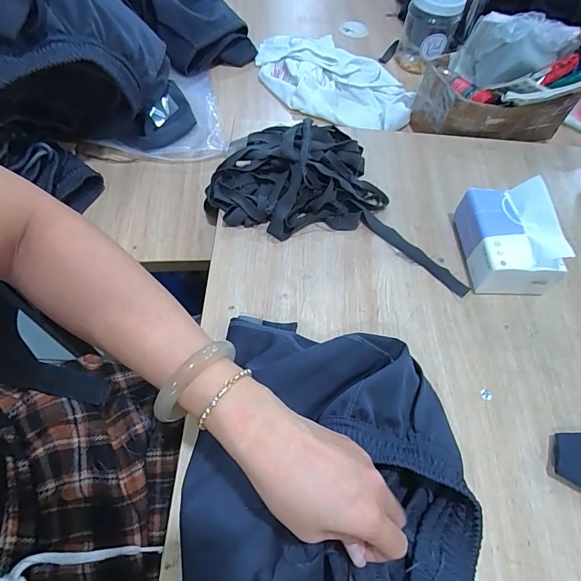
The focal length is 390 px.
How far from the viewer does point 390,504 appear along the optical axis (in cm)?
26.3

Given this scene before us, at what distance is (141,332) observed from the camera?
254 mm

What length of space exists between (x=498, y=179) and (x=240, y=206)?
0.382 meters

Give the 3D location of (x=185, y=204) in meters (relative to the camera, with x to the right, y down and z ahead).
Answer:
(-0.147, -0.120, 0.536)

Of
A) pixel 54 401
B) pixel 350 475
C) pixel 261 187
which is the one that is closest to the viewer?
pixel 350 475

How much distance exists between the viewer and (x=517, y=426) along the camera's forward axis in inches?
15.07

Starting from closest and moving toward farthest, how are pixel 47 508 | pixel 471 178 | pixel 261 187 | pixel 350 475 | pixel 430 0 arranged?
pixel 350 475
pixel 47 508
pixel 261 187
pixel 471 178
pixel 430 0

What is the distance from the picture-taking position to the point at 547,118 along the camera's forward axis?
62.7 centimetres

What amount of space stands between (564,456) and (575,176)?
1.417ft

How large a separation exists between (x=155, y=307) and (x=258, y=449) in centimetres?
11.6

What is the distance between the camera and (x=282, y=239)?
0.476 metres

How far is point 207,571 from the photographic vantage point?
10.65 inches

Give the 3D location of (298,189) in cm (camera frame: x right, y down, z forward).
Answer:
(1.0, -12.3, 47.3)

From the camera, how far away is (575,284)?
47.5 cm

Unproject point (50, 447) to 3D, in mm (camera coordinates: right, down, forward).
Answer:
(-193, 126, 310)

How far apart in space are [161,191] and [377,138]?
12.95 inches

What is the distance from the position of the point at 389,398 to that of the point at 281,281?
0.177 metres

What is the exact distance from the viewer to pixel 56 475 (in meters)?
0.303

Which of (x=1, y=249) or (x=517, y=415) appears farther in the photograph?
(x=517, y=415)

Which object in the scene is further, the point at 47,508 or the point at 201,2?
the point at 201,2

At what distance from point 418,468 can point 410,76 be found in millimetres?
745

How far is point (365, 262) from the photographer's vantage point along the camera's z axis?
1.527 feet

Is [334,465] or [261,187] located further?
[261,187]
